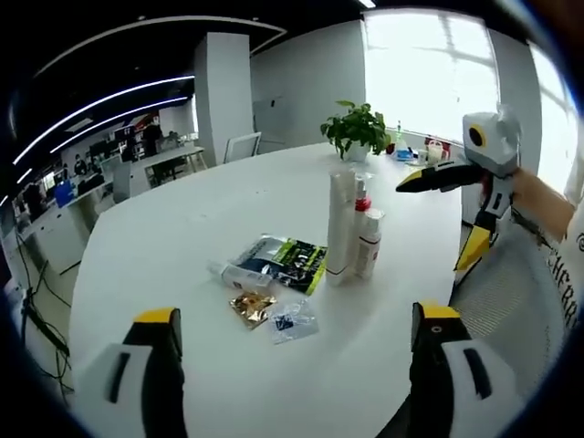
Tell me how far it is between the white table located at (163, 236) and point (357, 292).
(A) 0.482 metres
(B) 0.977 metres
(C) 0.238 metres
A
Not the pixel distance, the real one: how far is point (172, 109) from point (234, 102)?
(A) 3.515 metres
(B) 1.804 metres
A
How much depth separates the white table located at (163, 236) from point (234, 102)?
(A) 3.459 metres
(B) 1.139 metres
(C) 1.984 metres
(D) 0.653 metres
C
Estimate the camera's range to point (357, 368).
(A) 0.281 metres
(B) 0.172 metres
B
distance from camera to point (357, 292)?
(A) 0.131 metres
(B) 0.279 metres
B
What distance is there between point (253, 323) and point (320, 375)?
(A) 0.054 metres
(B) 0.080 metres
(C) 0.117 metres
C
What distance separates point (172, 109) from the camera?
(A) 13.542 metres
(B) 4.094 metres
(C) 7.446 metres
B
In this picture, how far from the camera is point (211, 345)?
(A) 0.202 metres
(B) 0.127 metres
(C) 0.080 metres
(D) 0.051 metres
A
